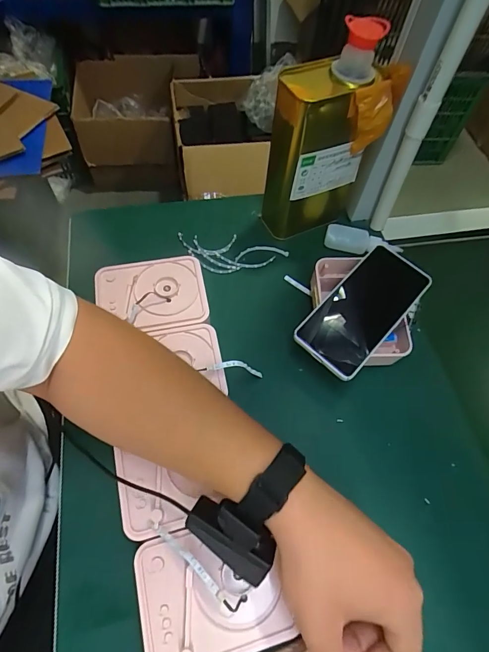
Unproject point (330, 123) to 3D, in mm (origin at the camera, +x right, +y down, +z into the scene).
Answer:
(91, -215, 404)

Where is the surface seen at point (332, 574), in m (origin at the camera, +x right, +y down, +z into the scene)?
(0.059, 0.166, 0.255)

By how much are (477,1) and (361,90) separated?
0.351 feet

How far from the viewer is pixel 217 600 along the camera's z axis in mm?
307

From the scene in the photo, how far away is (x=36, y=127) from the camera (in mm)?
980

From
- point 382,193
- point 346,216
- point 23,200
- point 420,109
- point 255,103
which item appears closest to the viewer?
point 420,109

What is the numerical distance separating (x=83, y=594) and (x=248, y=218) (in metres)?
0.48

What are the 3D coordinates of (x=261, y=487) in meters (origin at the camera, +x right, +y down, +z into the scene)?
(0.012, 0.114, 0.268)

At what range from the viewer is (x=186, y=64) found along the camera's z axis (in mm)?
1338

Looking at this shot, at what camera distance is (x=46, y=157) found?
38.17 inches

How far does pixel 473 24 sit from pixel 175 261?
36.5 cm

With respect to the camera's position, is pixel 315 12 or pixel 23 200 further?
pixel 315 12

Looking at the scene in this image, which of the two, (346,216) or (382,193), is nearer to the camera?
(382,193)

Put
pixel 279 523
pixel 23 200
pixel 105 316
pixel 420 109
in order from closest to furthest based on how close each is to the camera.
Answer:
pixel 279 523, pixel 105 316, pixel 420 109, pixel 23 200

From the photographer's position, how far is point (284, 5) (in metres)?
1.64

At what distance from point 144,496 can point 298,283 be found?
0.31 meters

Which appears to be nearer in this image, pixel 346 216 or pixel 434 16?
pixel 434 16

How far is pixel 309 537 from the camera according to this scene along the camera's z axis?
0.864ft

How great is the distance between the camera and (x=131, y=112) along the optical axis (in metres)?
1.50

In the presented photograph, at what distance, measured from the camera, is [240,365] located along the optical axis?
40.1 centimetres

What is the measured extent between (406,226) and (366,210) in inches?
7.33

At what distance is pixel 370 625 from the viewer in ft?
0.93

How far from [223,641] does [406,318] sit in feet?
1.18
